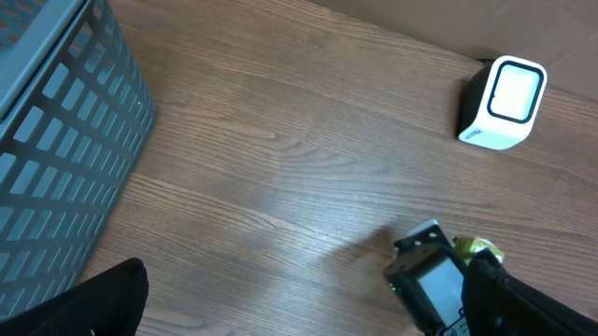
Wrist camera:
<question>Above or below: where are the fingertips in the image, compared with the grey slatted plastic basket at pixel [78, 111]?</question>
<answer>below</answer>
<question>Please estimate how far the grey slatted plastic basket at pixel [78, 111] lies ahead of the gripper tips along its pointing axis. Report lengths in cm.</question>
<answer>17.9 cm</answer>
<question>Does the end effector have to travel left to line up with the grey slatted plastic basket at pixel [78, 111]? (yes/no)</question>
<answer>yes</answer>
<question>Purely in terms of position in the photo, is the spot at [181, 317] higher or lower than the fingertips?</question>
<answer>lower</answer>
